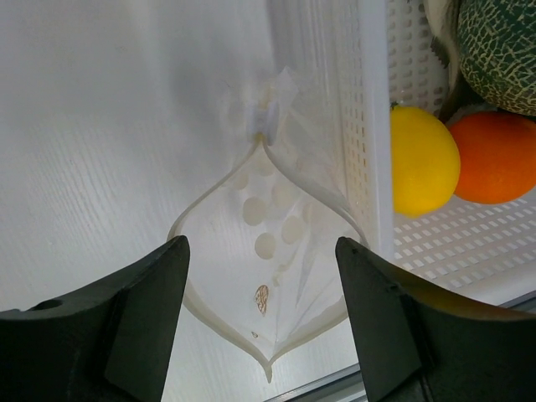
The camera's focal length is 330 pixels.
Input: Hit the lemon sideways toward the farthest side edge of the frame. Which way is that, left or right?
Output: left
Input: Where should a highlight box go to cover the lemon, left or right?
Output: right
